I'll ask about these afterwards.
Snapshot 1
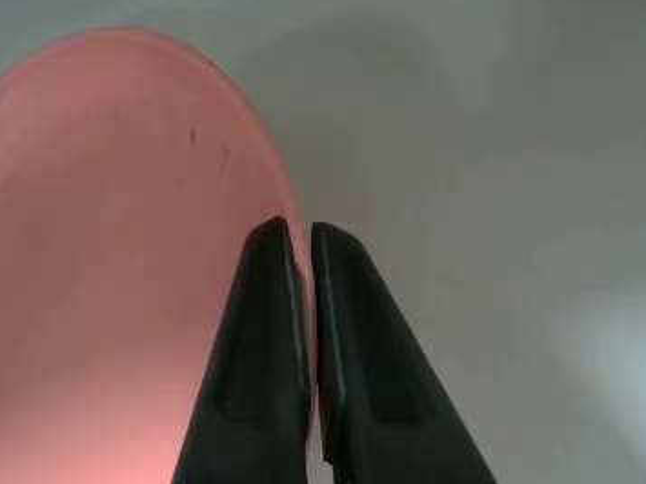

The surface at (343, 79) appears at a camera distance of 9.6 in.
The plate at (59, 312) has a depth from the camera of 6.9 in.
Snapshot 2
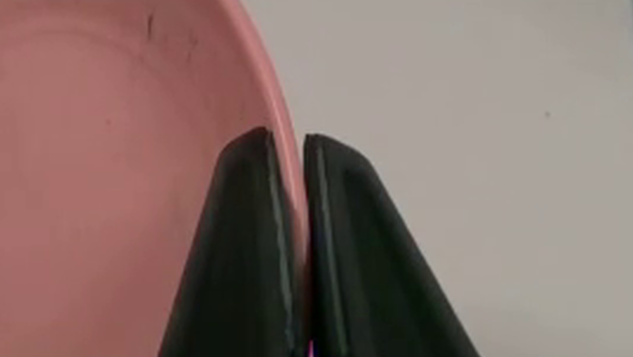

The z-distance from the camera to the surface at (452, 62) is 21.1 in.
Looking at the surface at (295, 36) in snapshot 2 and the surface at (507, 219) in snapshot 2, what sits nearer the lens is the surface at (507, 219) in snapshot 2.
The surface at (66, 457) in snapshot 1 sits 6.5 in from the camera.
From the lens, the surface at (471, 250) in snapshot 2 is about 17.7 in away.
